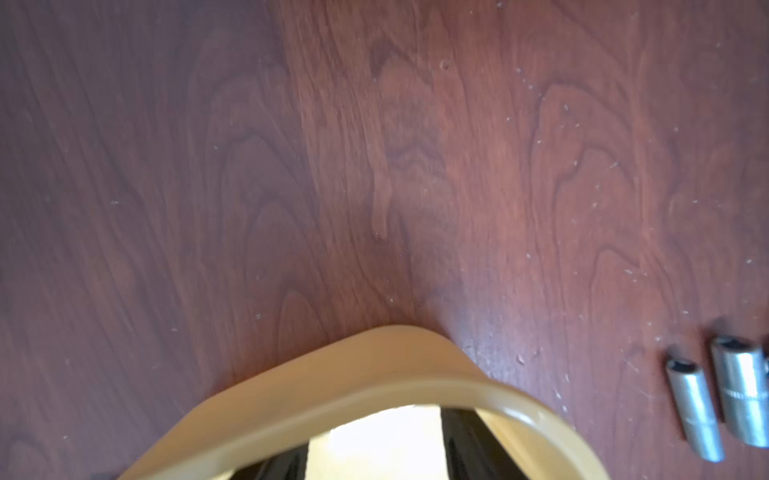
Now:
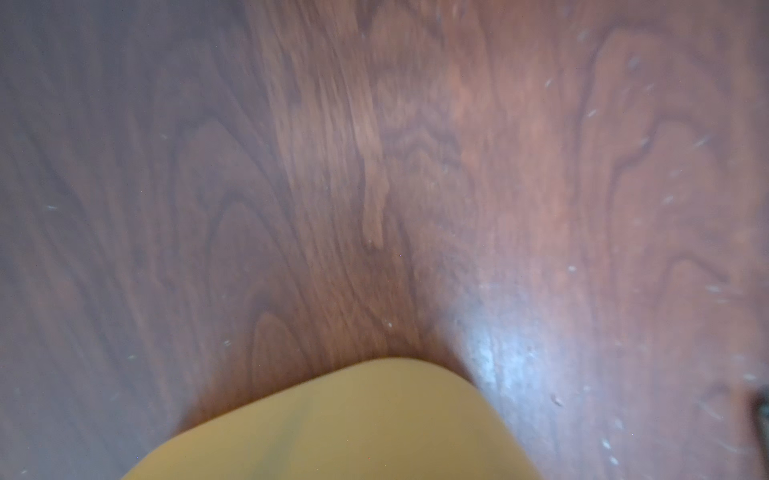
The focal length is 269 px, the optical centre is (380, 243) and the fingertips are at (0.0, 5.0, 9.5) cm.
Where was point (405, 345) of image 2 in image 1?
[403, 316]
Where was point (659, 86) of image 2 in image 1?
[584, 124]
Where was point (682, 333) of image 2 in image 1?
[609, 305]
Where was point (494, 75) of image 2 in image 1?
[470, 112]
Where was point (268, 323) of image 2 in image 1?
[294, 300]
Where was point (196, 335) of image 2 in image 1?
[232, 310]
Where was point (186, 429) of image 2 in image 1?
[220, 391]
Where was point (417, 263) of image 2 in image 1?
[413, 250]
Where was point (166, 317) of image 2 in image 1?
[207, 295]
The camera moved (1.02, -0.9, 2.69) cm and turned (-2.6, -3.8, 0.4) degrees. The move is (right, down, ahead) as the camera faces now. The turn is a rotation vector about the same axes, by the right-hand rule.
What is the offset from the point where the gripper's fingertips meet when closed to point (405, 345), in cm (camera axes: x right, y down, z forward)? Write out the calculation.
Match in image 1: (403, 316)
Lens distortion: small
Corrected for the turn = (403, 316) rotated by (2.6, 3.8, -0.4) degrees = (421, 303)
Shift in y = 303 − 345 = -42 px
Pixels from centre = 303 − 243 = 60 px
Depth = (focal length × move down − pixels from centre × move ahead) / shift = (269 × (-0.9) − 60 × 2.69) / (-42) = (-242.1 − 161.4) / (-42) = -403.5 / (-42) = 9.6 cm
Right of the camera ≈ 0.9 cm
Down from the camera ≈ 3.4 cm
From the fingertips = (right, down, depth) − fingertips = (0.9, 3.4, 9.6) − (0.0, 5.0, 9.5) = (0.9, -1.6, 0.1) cm
Between the fingers? maybe
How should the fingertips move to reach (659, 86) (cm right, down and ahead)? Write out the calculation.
Match in image 1: (584, 124)
Lens distortion: small
Corrected for the turn = (584, 124) rotated by (2.6, 3.8, -0.4) degrees = (618, 100)
Shift in x = 618 − 659 = -41 px
Pixels from centre = 618 − 380 = 238 px
Depth = (focal length × move right − pixels from centre × move ahead) / shift = (269 × 1.02 − 238 × 2.69) / (-41) = (274.38 − 640.22) / (-41) = -365.84 / (-41) = 8.9 cm
Right of the camera ≈ 9.3 cm
Down from the camera ≈ -4.9 cm
From the fingertips = (right, down, depth) − fingertips = (9.3, -4.9, 8.9) − (0.0, 5.0, 9.5) = (9.3, -9.9, -0.6) cm
Between the fingers? no
